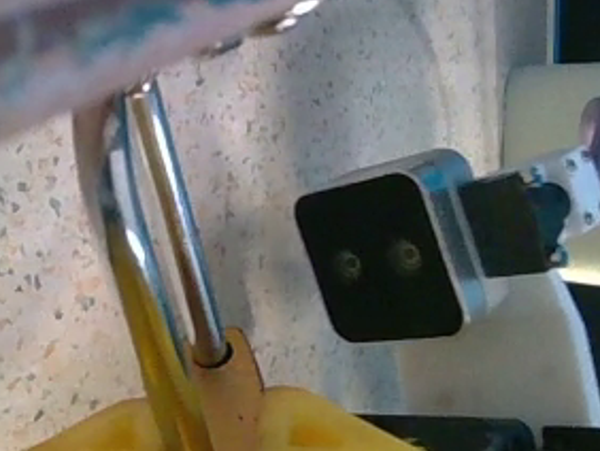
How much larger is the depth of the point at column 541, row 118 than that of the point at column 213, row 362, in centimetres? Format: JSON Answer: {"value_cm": 37}
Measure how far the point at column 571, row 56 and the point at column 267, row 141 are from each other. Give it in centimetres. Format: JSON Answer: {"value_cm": 49}
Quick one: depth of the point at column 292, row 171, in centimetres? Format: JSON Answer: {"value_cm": 24}
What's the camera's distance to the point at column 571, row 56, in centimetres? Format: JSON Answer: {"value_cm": 66}
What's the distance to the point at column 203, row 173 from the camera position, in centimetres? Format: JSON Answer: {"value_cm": 20}
